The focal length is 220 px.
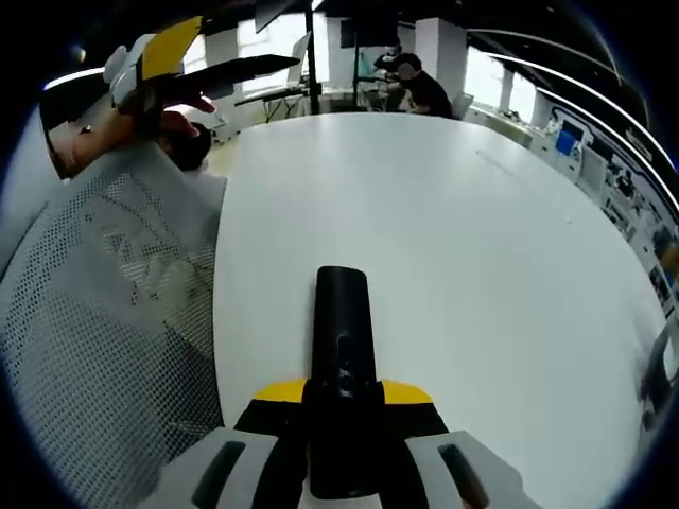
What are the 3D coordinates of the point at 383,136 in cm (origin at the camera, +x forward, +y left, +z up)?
(43.9, -9.8, 31.3)

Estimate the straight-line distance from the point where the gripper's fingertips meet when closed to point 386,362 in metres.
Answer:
0.018

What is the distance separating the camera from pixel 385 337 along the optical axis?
142 mm

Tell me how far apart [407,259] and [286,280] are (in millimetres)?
103

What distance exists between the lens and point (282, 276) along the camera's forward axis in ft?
0.579

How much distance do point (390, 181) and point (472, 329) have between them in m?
0.217

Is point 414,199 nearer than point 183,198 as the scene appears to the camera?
No

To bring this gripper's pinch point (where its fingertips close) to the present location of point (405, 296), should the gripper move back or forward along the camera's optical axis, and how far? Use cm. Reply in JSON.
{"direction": "forward", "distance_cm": 3.5}

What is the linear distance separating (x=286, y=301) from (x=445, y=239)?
160 millimetres

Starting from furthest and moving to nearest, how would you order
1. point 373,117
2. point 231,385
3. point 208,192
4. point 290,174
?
point 373,117 > point 290,174 > point 208,192 > point 231,385

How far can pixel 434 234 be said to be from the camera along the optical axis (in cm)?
20.9

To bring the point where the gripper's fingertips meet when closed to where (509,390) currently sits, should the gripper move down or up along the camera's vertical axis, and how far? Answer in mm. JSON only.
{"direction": "down", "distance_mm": 28}

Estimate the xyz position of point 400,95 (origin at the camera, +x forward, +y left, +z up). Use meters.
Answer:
(1.781, -0.637, 1.894)

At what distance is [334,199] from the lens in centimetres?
24.8

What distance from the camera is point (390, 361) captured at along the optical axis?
0.131 m

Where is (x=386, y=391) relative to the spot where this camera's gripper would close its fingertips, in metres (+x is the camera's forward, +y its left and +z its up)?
(-0.042, -0.008, 0.004)

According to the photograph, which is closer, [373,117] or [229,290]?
[229,290]

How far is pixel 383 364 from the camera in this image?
130 millimetres

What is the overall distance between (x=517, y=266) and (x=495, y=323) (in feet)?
0.283

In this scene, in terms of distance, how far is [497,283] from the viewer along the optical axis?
16.8 centimetres

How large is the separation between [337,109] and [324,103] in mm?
152

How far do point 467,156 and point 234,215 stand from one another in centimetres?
47.4

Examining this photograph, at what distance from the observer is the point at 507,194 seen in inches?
11.16

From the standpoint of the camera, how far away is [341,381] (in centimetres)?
10.4

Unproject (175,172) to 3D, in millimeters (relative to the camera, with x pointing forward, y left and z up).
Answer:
(183, 188, 114)

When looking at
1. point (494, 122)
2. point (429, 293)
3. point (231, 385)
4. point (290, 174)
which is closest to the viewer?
point (231, 385)

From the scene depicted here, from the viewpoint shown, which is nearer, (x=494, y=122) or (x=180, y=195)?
(x=180, y=195)
